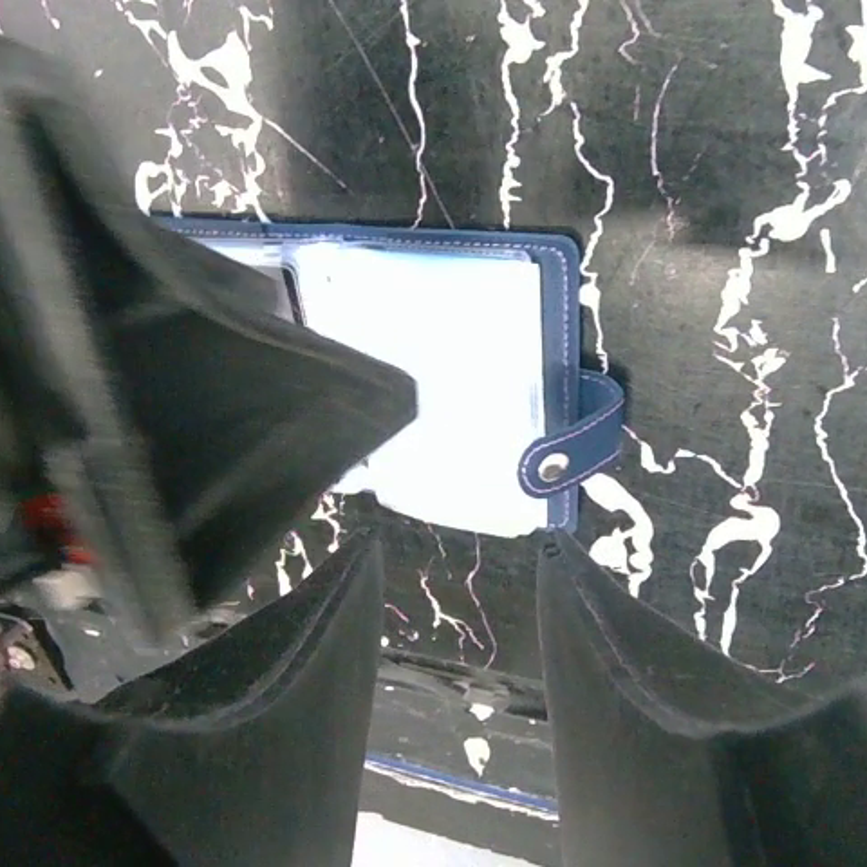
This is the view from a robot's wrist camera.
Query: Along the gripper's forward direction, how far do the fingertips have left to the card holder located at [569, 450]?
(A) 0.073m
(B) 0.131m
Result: A
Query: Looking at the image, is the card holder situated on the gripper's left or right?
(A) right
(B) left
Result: A
